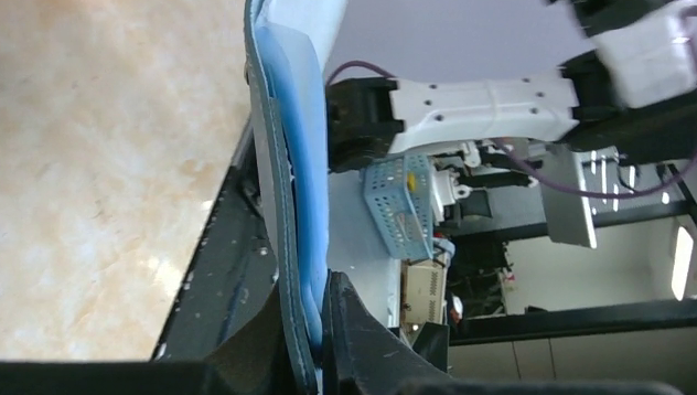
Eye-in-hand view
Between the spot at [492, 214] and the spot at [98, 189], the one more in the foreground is the spot at [98, 189].
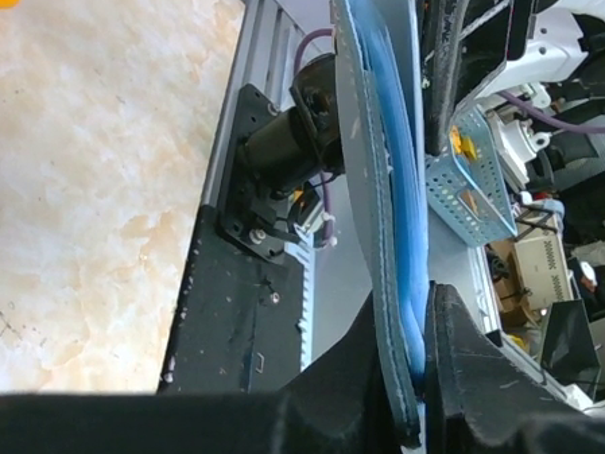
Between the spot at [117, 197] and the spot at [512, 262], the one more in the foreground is the spot at [117, 197].
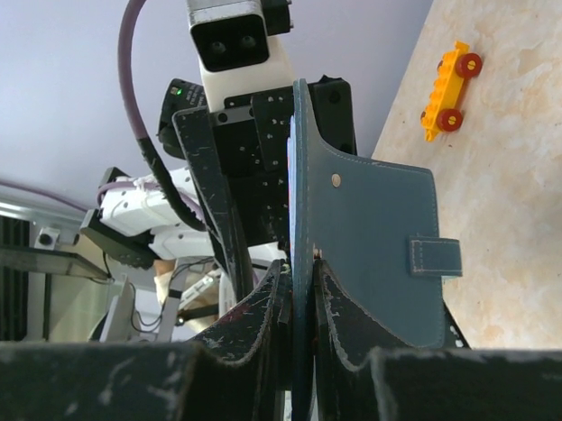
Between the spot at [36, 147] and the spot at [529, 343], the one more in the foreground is the spot at [529, 343].
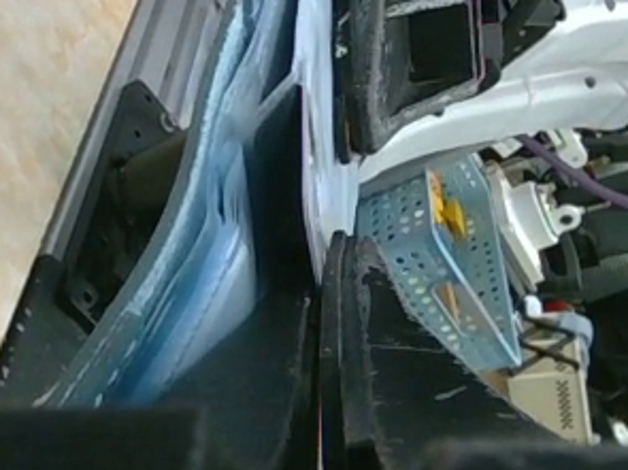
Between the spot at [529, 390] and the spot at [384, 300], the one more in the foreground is the spot at [384, 300].
